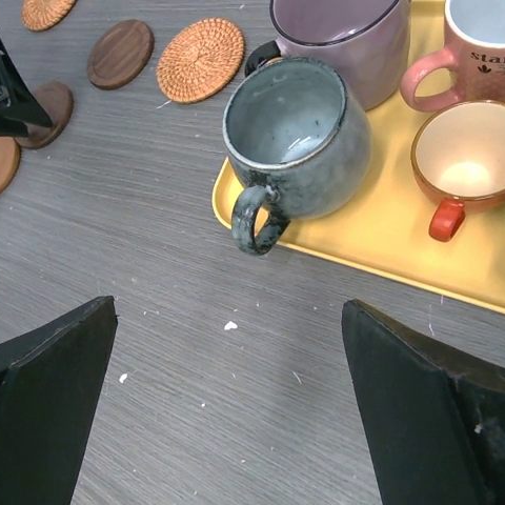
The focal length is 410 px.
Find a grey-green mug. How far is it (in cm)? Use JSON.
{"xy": [297, 132], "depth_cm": 32.8}
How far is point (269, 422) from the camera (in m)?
0.291
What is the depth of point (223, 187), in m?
0.354
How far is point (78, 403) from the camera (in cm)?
11.5
